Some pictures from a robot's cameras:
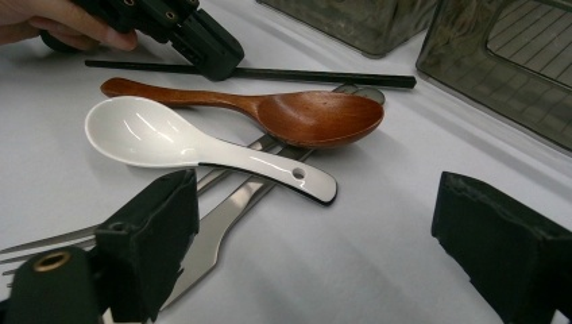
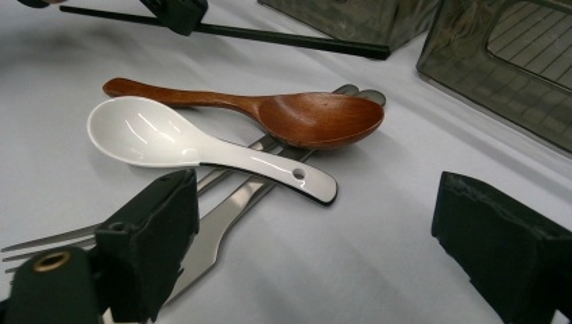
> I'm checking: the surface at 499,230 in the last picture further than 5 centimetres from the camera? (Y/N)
Y
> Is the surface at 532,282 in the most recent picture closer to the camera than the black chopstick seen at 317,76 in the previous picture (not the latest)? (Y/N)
Y
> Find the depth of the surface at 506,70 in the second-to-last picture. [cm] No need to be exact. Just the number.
16
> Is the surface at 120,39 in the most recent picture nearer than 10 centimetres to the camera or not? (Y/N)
N
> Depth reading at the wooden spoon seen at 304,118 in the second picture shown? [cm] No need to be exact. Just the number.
15
